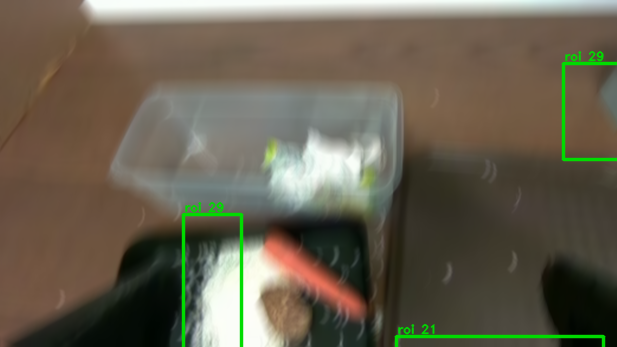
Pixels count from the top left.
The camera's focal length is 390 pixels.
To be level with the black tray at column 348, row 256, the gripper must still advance 270 mm.
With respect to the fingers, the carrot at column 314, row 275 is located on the left.
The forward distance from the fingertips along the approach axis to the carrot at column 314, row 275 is 238 mm.
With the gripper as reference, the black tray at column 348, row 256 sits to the left.
